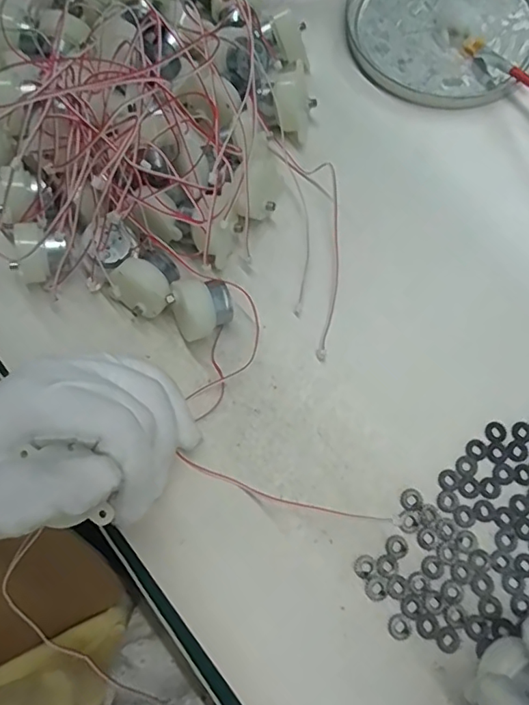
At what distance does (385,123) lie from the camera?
329mm

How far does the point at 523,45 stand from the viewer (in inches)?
13.44

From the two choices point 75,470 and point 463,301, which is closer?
point 75,470

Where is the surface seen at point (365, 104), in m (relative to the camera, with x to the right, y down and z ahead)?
(0.064, -0.156, 0.334)

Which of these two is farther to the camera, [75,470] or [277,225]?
[277,225]

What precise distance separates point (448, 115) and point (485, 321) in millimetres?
136

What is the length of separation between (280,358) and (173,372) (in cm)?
5.8

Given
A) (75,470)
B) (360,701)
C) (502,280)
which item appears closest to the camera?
(75,470)

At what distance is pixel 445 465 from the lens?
0.266 metres

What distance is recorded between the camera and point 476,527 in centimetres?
25.7

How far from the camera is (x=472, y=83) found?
336mm

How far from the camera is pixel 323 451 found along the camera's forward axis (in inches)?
10.71

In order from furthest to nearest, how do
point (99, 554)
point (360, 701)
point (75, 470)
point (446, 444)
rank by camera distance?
point (99, 554) → point (446, 444) → point (360, 701) → point (75, 470)

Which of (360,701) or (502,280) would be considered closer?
(360,701)

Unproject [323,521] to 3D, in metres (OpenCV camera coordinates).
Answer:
(0.029, 0.083, 0.260)

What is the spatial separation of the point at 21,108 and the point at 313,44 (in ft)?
0.619

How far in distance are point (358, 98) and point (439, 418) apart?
0.207 metres

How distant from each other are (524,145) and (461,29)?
0.302 ft

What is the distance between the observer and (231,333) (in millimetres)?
291

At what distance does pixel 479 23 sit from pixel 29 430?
361mm

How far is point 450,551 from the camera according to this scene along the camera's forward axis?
0.254 m

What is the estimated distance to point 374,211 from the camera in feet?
1.017

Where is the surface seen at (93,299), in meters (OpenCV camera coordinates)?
(-0.096, -0.030, 0.299)
